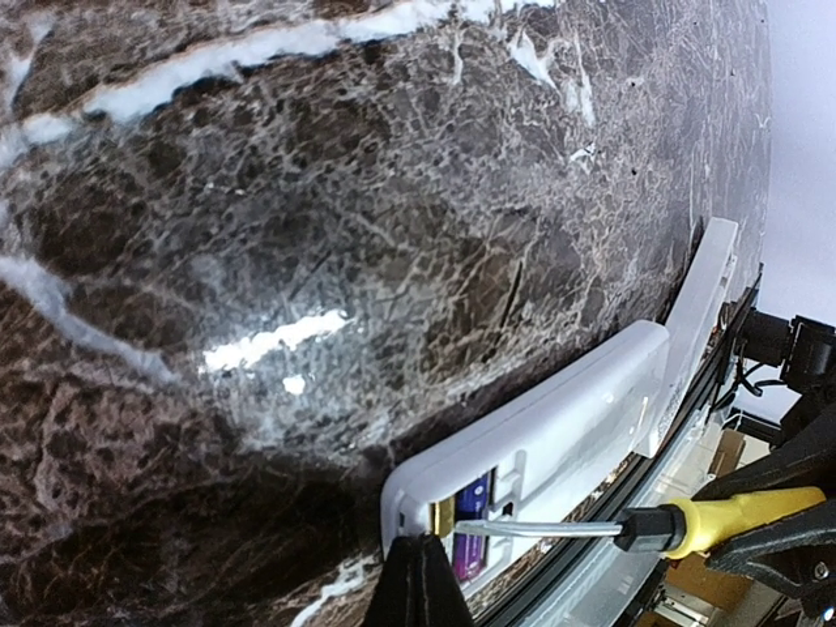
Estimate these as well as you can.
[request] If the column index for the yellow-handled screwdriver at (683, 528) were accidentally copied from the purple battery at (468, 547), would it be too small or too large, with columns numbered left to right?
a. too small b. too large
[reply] a
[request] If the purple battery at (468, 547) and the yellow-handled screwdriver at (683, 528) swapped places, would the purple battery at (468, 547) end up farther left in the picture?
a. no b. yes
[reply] a
